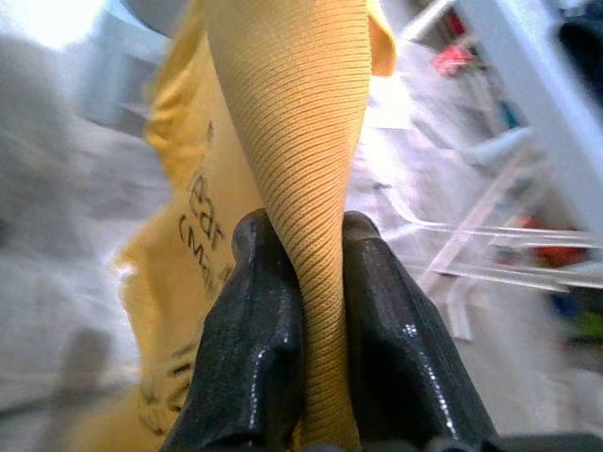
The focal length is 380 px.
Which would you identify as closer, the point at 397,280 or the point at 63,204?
the point at 397,280

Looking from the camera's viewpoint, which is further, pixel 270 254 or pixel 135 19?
pixel 135 19

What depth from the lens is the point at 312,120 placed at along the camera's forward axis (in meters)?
0.07

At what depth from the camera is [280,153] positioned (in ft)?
0.23

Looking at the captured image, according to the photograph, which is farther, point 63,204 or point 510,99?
point 63,204

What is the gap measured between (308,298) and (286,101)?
0.123 feet

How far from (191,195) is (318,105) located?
0.12m

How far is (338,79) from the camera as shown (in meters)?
0.08

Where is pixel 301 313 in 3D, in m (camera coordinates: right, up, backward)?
(0.000, -0.015, -0.062)

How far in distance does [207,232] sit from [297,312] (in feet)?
0.36

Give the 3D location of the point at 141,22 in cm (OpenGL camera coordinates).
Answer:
(-28.9, 36.9, -69.7)

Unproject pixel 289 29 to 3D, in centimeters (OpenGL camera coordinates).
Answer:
(-0.2, 4.0, -7.8)

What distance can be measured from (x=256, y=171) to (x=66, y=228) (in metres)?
0.85

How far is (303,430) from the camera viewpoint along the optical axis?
6.4 cm

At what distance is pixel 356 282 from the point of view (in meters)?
0.07

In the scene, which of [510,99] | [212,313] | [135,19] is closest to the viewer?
[212,313]

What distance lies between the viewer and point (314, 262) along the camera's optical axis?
2.58 inches

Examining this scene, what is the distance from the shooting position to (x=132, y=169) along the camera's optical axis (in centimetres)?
88.3

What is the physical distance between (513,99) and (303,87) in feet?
1.34

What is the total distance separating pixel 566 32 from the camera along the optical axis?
1.441 ft

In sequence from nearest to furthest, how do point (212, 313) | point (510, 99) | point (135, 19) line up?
point (212, 313) → point (510, 99) → point (135, 19)

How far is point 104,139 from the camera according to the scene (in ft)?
2.87

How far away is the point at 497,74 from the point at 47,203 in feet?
2.74
